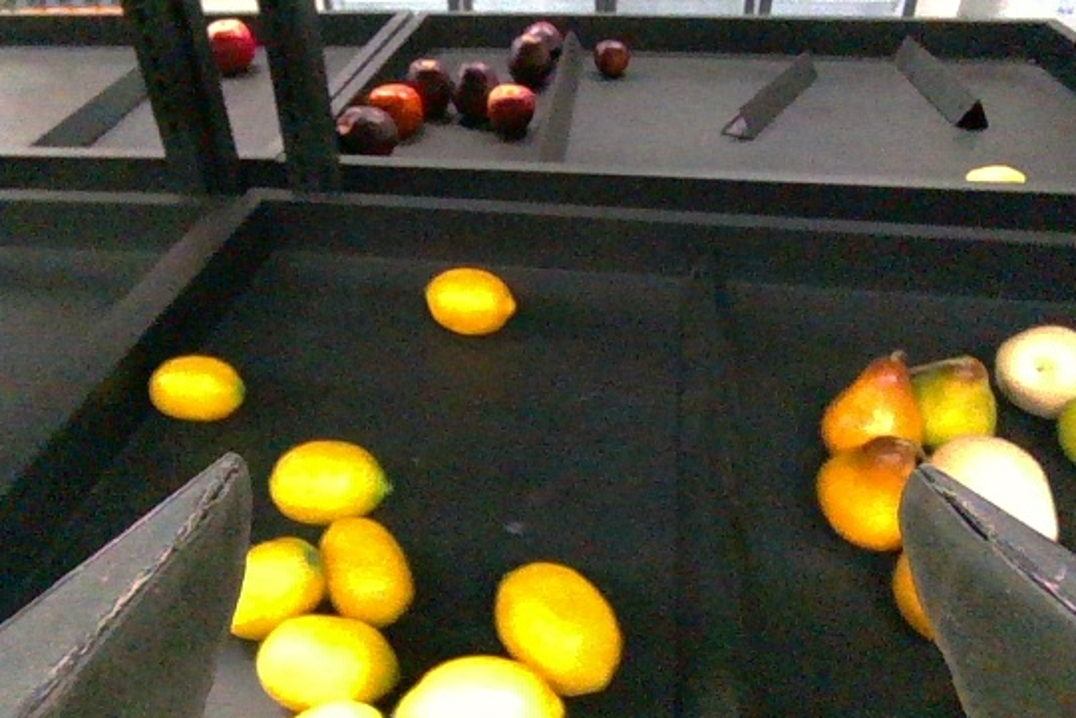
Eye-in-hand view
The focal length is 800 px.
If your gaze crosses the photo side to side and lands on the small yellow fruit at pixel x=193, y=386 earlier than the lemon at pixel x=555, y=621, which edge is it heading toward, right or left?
right
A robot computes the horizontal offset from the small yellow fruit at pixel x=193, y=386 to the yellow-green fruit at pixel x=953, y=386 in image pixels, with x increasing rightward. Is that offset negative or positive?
positive
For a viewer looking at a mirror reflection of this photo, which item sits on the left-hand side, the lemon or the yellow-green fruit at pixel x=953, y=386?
the yellow-green fruit
